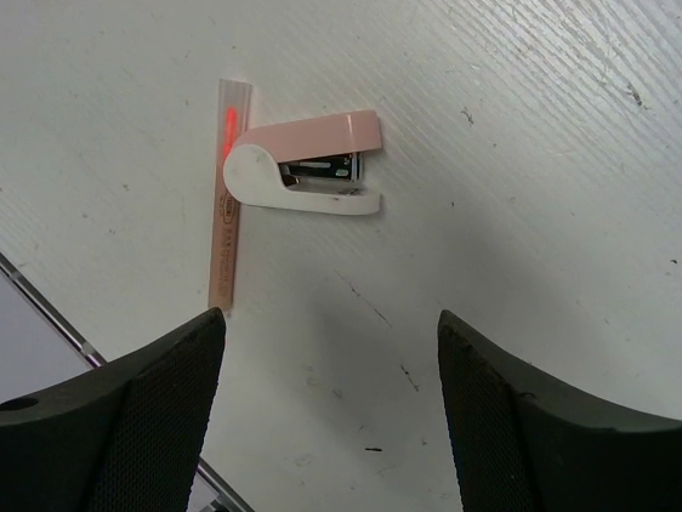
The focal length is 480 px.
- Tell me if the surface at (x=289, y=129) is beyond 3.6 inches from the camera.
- Yes
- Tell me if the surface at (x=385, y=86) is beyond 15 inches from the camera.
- No
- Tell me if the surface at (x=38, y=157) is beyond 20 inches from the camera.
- No
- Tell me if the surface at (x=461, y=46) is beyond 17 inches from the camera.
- No
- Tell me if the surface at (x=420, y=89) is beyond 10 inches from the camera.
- No
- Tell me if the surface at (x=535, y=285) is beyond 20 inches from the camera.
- No
